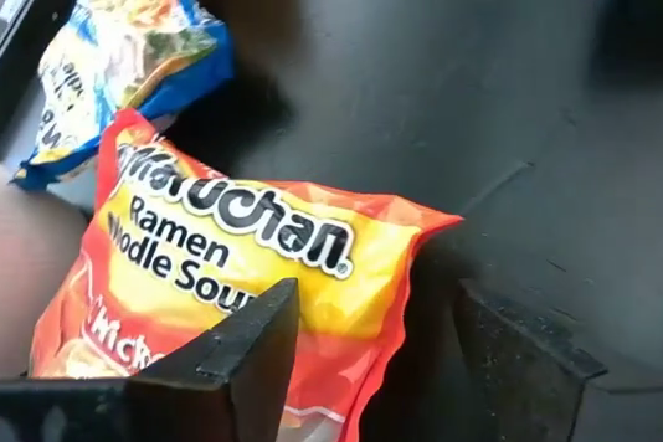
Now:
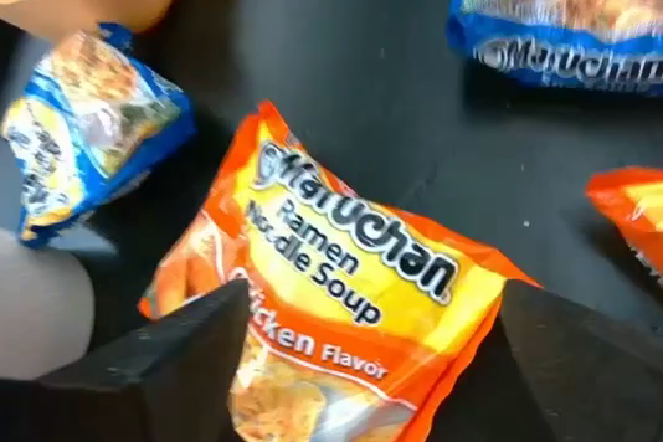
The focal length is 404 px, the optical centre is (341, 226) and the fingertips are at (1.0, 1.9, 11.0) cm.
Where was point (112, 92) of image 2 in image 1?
[144, 19]
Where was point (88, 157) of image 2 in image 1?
[105, 93]
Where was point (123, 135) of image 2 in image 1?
[145, 70]
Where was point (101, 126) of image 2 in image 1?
[123, 56]
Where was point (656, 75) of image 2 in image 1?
out of view
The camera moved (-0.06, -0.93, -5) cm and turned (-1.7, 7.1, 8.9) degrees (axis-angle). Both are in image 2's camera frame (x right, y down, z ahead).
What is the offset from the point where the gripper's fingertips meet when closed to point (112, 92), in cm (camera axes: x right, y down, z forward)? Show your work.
Match in image 1: (144, 19)
Lens distortion: small
Corrected for the turn = (144, 19) rotated by (1.7, -7.1, -8.9) degrees = (39, 27)
Disparity in x = 39 - 112 = -73 px
Pixels from centre = 39 - 341 = -302 px
Depth = (focal length * move right - pixels from centre * move ahead) / disparity = (404 * (-0.06) - (-302) * (-5)) / (-73) = (-24.24 - 1510) / (-73) = -1534.24 / (-73) = 21.0 cm
Right of the camera = (x - centre x) * depth / focal length = (112 - 341) * 21.0 / 404 = -11.9 cm
Down from the camera = (y - centre y) * depth / focal length = (92 - 226) * 21.0 / 404 = -7.0 cm
Offset = (right, down, depth) - fingertips = (-11.9, -7.0, 21.0) - (1.0, 1.9, 11.0) = (-12.9, -8.9, 10.0) cm
Between the fingers? no
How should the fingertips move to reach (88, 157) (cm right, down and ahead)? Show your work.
Match in image 1: (105, 93)
Lens distortion: small
Corrected for the turn = (105, 93) rotated by (1.7, -7.1, -8.9) degrees = (8, 113)
Disparity in x = 8 - 88 = -80 px
Pixels from centre = 8 - 341 = -333 px
Depth = (focal length * move right - pixels from centre * move ahead) / disparity = (404 * (-0.06) - (-333) * (-5)) / (-80) = (-24.24 - 1665) / (-80) = -1689.24 / (-80) = 21.1 cm
Right of the camera ~ -13.4 cm
Down from the camera ~ -3.6 cm
Offset = (right, down, depth) - fingertips = (-13.4, -3.6, 21.1) - (1.0, 1.9, 11.0) = (-14.4, -5.5, 10.1) cm
Between the fingers? no
